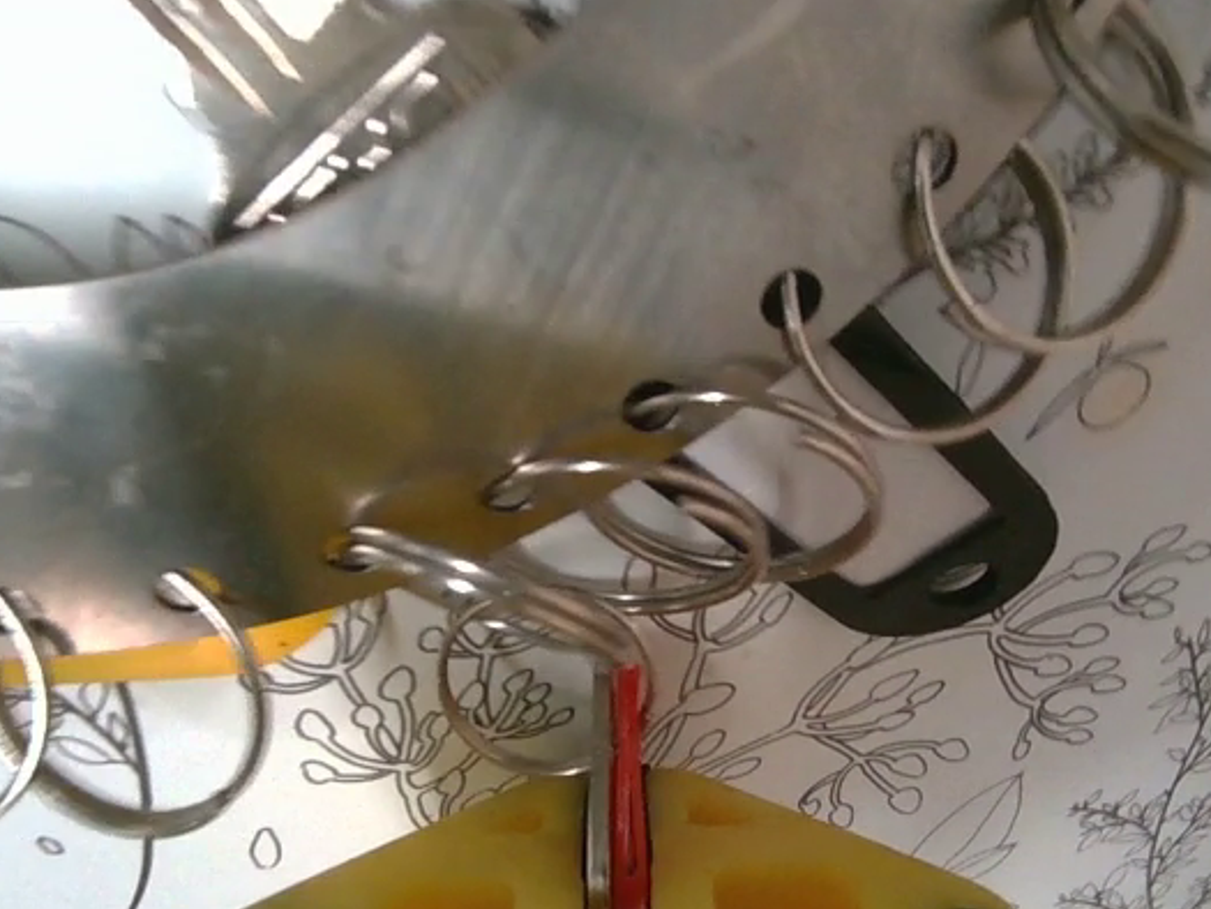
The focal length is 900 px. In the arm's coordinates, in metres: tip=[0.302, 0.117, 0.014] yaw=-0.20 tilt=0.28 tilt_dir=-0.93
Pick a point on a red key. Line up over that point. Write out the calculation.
Red key: pixel (626, 734)
Going straight down, the gripper lands at: (604, 779)
Offset right in the image ≈ 0.000 m
Offset up in the image ≈ 0.018 m
Image right, in the arm's axes = (cos(yaw), sin(yaw)) = (cos(-0.20), sin(-0.20)) = (0.980, -0.199)
Image up, in the arm's axes = (-sin(yaw), cos(yaw)) = (0.199, 0.980)
Move = offset right * image right + offset up * image up = 0.000 * (0.980, -0.199) + 0.018 * (0.199, 0.980) = (0.004, 0.018) m
Goal = tip + move = (0.302, 0.117) + (0.004, 0.018) = (0.306, 0.135) m
Length of the move = sqrt(0.004^2 + 0.018^2) = 0.018 m
Lined up already (within 0.02 m)? 0.018 < 0.02, so yes
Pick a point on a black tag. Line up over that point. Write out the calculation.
Black tag: pixel (988, 541)
Going straight down, the gripper lands at: (604, 779)
Offset right in the image ≈ 0.037 m
Offset up in the image ≈ 0.027 m
Image right, in the arm's axes = (cos(yaw), sin(yaw)) = (cos(-0.20), sin(-0.20)) = (0.980, -0.199)
Image up, in the arm's axes = (-sin(yaw), cos(yaw)) = (0.199, 0.980)
Move = offset right * image right + offset up * image up = 0.037 * (0.980, -0.199) + 0.027 * (0.199, 0.980) = (0.042, 0.019) m
Goal = tip + move = (0.302, 0.117) + (0.042, 0.019) = (0.344, 0.136) m
Length of the move = sqrt(0.042^2 + 0.019^2) = 0.046 m
Lined up already (within 0.02 m)? 0.046 >= 0.02, so no
